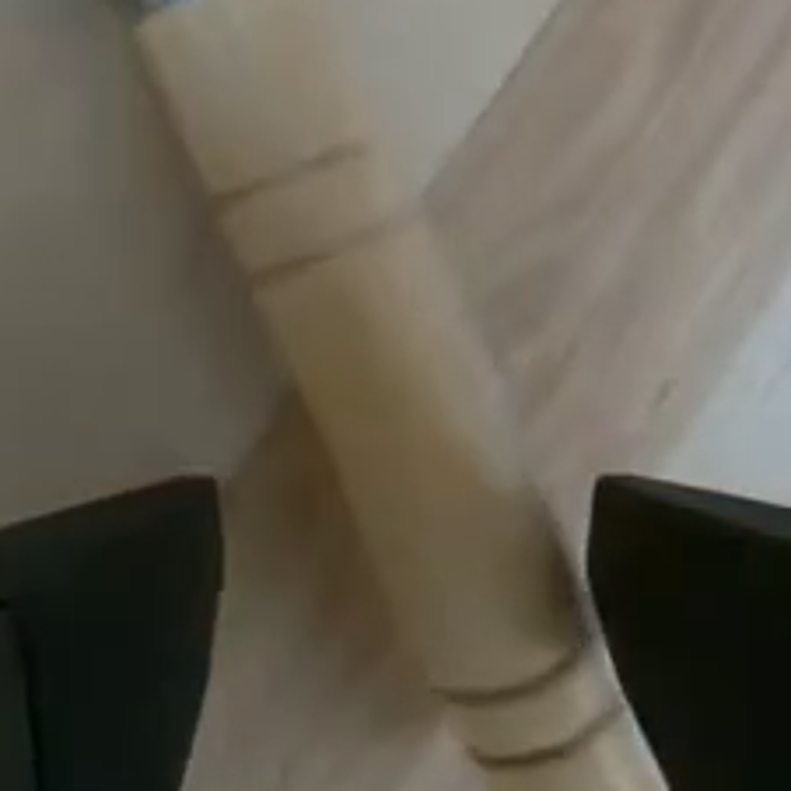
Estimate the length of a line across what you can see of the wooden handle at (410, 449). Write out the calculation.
Real size ≈ 1.7 cm
Endpoints: (339, 482), (505, 407)
Apparent size = √((505 − 339)² + (482 − 407)²) = 182 px
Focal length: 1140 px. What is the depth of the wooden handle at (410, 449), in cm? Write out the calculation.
Depth = focal length × real size ÷ apparent size = 1140 × 1.7 ÷ 182 = 10.6 cm
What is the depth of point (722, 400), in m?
0.14
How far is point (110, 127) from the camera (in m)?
0.10
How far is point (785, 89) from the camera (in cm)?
13.9
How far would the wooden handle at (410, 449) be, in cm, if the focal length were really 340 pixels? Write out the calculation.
Depth = focal length × real size ÷ apparent size = 340 × 1.7 ÷ 182 = 3.2 cm
